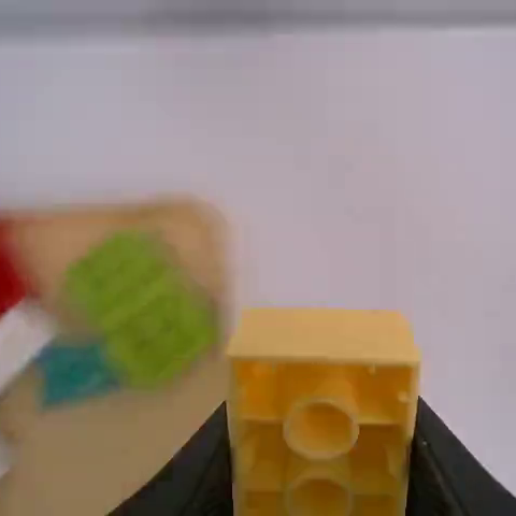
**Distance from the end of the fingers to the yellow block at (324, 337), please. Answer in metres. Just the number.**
0.025

